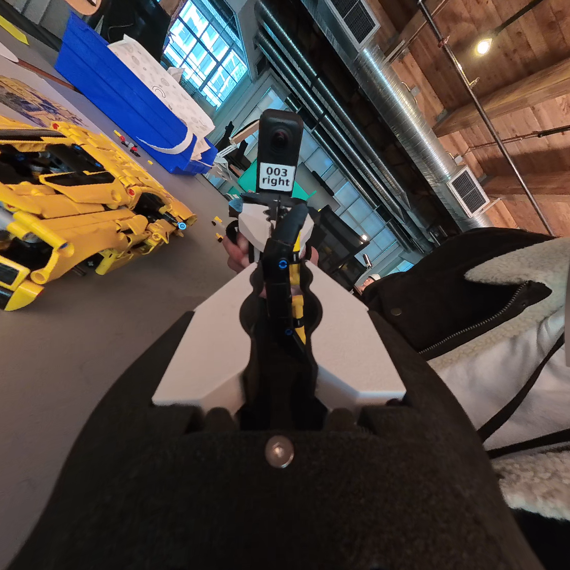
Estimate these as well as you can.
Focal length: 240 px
Q1. Does pixel (567, 100) lie beyond 100 cm of the camera?
A1. yes

Q2. Does pixel (466, 118) lie beyond 170 cm of the camera?
A2. yes

Q3. Does pixel (548, 121) lie beyond 100 cm of the camera?
A3. yes

